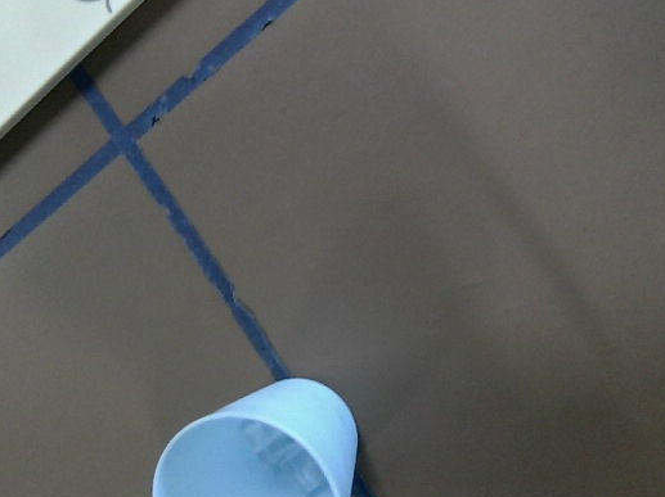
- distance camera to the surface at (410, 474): 291 millimetres
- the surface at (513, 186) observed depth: 271 millimetres
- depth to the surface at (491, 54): 269 millimetres
